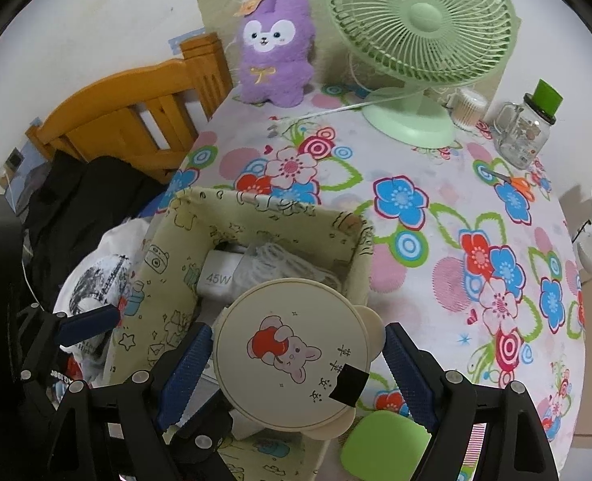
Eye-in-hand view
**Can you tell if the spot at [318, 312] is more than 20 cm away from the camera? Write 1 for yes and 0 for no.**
0

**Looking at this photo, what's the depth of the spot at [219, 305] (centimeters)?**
23.3 cm.

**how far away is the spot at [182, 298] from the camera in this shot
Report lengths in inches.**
7.8 in.

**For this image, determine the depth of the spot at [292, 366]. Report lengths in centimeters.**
10.1 cm.

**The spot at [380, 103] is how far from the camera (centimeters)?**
35.8 cm.

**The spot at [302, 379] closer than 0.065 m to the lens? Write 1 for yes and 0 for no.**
0

